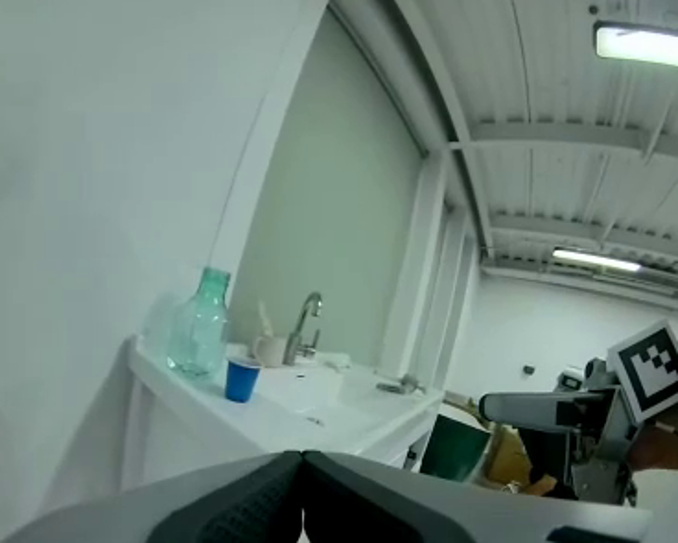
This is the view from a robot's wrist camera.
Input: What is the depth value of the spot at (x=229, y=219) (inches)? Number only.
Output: 28.4
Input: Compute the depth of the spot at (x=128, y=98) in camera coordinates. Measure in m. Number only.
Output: 0.468
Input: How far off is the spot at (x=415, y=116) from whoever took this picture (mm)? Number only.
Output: 2116
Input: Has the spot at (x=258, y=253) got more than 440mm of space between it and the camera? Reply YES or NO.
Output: YES
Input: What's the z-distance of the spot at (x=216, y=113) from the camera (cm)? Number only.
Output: 65.8
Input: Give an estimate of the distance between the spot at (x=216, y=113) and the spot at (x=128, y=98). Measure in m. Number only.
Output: 0.233
